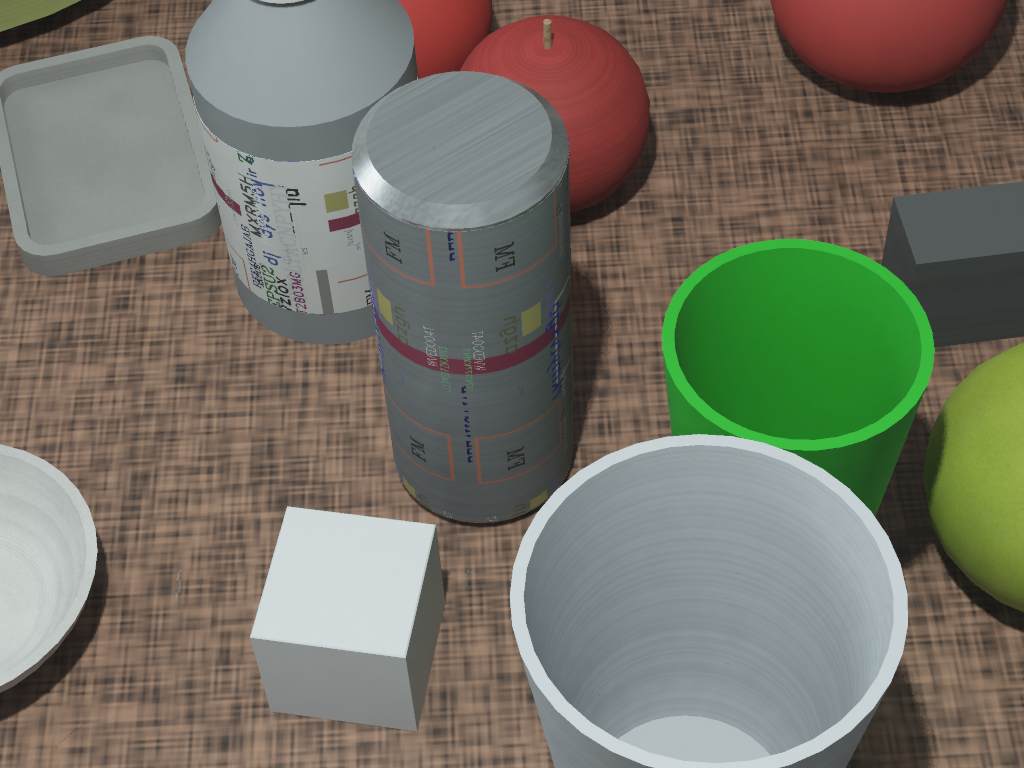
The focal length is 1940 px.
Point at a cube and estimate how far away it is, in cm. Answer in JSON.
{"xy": [350, 618], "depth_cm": 49.6}
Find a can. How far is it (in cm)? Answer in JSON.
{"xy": [471, 289], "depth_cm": 47.3}
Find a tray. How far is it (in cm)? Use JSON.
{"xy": [103, 156], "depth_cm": 65.1}
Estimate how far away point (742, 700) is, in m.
0.504
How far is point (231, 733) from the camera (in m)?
0.522
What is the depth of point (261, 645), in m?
0.496
